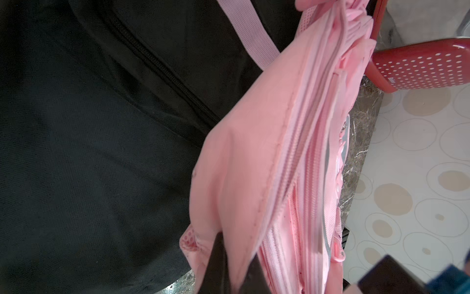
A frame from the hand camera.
From the camera's perspective, should a hand pushing the zipper track at (113, 21) sideways away from the gripper start on its left or right side? -> right
Suppose two grippers wait at opposite side edges of the image. Which one, right or left, has the shorter reach to the black bag at (123, 77)? -> left
If a vertical line through the gripper splits the frame and I delete the piece holding the zipper track at (113, 21), is it the left or right piece that gets deleted? -> left
If I push the black bag at (123, 77) from its left side, will it move away from the centre or toward the centre of the photo? -> toward the centre
